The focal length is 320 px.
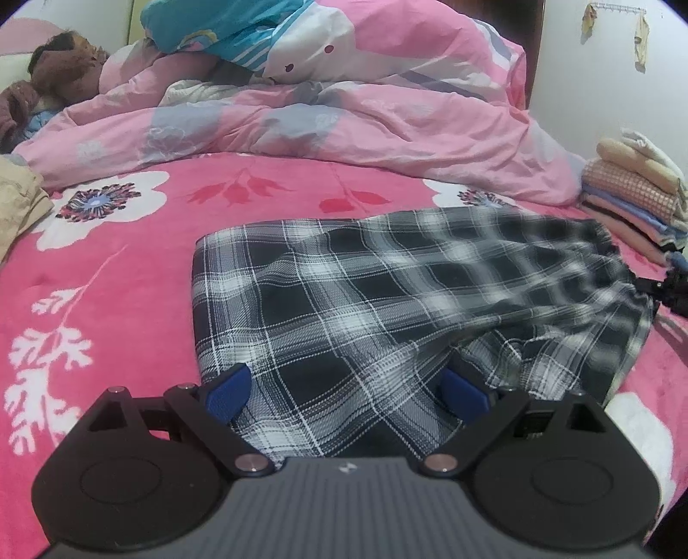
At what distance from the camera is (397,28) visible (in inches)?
21.73

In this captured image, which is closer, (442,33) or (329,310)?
(329,310)

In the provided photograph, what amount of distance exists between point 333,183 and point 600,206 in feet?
2.323

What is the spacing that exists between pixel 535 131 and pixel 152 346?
0.857m

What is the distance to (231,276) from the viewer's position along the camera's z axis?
0.689 feet

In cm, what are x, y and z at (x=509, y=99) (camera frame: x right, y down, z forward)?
(46.3, -55.1, 70.4)

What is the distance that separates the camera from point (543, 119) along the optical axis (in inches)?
64.02

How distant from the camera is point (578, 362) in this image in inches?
6.40

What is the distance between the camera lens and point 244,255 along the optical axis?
0.230 m

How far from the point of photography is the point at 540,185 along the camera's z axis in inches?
23.84

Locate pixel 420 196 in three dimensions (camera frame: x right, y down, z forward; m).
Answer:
(0.116, -0.153, 0.479)

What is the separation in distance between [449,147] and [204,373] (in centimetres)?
61.4

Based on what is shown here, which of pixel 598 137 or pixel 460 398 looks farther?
pixel 598 137

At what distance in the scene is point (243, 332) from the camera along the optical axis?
6.79 inches

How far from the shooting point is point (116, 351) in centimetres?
15.7

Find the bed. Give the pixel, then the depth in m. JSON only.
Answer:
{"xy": [108, 280], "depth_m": 0.210}

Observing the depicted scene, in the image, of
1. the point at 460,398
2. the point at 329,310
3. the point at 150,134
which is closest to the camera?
the point at 460,398
